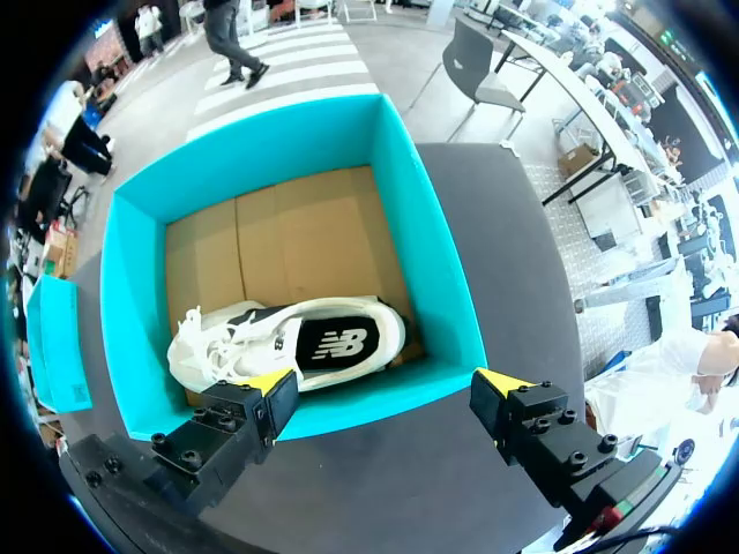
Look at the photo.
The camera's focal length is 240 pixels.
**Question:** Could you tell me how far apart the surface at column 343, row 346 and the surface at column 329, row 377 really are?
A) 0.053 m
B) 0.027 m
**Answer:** A

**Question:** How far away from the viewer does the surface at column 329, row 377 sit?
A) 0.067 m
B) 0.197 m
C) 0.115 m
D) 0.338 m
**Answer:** B

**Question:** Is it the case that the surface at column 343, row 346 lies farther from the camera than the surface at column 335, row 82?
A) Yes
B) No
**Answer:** B

